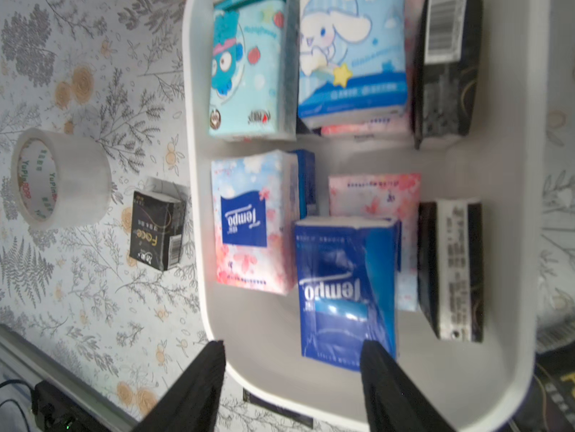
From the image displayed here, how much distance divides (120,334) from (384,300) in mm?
321

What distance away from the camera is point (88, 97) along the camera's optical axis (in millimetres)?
280

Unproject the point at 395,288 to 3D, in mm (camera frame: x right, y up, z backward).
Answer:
(51, -32, -113)

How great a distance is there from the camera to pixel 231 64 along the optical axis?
134 millimetres

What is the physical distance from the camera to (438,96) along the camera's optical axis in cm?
10.8

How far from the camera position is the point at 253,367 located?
15.1 centimetres

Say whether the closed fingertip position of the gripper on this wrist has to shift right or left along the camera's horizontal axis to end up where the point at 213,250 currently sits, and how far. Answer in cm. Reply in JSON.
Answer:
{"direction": "left", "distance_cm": 4.9}

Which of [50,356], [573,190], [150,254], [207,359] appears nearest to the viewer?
[207,359]

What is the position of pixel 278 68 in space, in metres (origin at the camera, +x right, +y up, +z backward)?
(-0.004, 0.071, -0.125)

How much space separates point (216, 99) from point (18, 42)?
1.292 feet

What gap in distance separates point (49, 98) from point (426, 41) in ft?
1.382

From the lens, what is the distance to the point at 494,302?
0.345 ft

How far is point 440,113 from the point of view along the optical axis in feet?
0.356

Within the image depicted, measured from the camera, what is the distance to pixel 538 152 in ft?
0.279

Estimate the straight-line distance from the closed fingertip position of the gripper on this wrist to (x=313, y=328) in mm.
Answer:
39

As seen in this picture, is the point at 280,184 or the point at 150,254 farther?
the point at 150,254

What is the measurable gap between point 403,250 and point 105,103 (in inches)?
12.83

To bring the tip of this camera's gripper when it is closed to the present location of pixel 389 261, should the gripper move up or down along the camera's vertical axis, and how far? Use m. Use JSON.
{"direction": "up", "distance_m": 0.031}

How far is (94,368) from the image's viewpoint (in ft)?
1.058

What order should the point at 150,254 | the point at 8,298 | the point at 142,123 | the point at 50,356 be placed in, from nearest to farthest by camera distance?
1. the point at 150,254
2. the point at 142,123
3. the point at 50,356
4. the point at 8,298

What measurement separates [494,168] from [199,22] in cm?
16.9

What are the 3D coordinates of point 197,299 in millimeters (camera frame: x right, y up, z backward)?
(-89, -77, -242)

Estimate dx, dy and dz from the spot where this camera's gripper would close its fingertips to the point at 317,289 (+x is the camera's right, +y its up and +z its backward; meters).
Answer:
(0.013, 0.015, -0.032)

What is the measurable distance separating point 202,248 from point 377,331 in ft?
0.353

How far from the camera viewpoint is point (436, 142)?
0.123m

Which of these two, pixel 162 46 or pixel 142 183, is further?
pixel 142 183

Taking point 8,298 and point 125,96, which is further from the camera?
point 8,298
